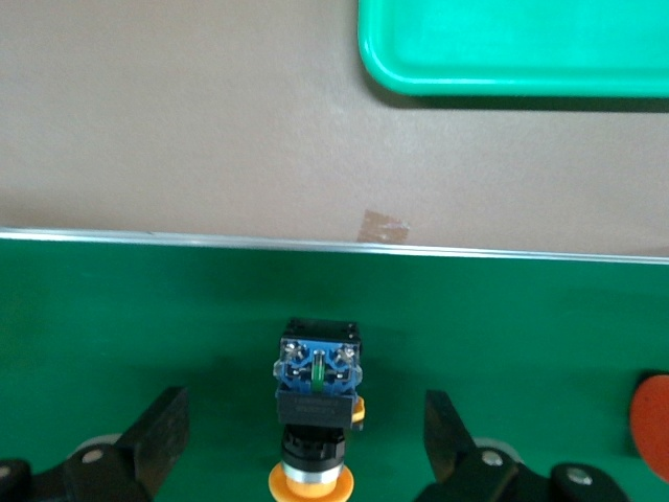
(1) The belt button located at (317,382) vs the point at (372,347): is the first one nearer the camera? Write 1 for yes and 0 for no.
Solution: 1
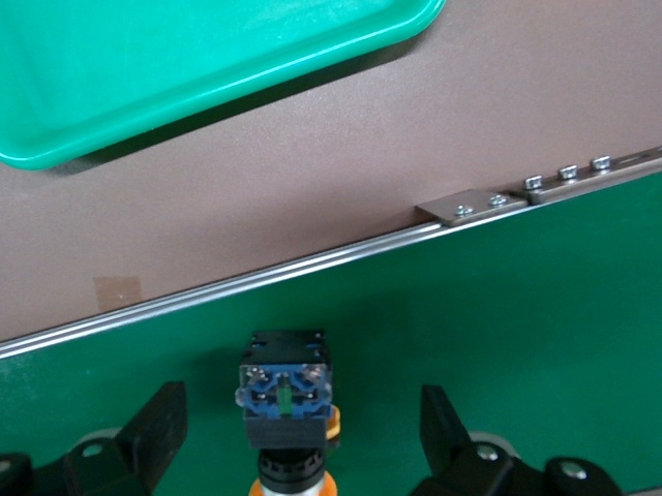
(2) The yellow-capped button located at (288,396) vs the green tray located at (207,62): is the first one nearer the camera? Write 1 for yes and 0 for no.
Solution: 1
